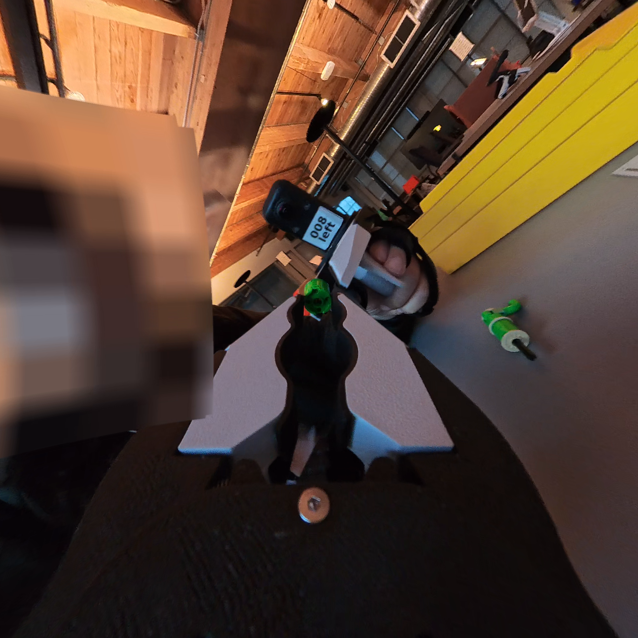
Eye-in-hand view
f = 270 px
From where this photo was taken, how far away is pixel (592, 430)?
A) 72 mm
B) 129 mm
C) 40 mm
B) 129 mm
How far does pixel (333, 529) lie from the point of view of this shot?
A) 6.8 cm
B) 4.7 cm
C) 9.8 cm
B) 4.7 cm
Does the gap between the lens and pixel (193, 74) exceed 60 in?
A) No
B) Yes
B) Yes
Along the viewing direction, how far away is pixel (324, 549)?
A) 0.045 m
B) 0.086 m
A) 0.045 m
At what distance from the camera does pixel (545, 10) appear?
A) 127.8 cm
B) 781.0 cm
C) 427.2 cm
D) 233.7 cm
C) 427.2 cm
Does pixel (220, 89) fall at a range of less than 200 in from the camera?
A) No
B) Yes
B) Yes
